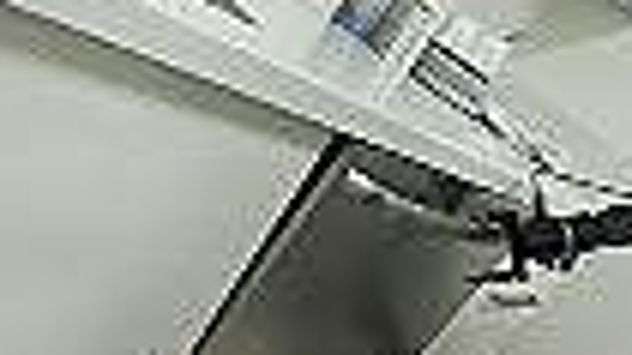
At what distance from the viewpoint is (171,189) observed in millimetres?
586

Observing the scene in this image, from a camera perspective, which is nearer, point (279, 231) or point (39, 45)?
point (39, 45)

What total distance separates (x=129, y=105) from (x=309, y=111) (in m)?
0.167

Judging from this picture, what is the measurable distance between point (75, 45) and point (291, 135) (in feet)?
0.762

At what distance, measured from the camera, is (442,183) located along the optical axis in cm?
80.2

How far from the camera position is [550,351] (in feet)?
4.889

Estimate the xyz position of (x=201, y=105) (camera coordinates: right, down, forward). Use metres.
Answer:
(-0.105, -0.067, 0.537)

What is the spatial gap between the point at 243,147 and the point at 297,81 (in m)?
0.101

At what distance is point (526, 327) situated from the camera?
5.087 ft

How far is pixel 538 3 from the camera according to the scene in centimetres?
169.3

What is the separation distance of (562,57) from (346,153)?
4.210 feet

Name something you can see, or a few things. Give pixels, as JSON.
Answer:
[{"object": "dishwasher", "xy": [322, 321]}]

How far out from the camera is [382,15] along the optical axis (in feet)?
4.331

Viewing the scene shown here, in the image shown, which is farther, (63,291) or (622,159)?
(622,159)

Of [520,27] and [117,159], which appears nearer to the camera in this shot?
[117,159]

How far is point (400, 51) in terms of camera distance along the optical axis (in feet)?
4.154

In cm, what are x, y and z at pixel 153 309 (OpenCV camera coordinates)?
(-19.2, 16.0, 68.4)

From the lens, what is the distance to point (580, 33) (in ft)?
5.298
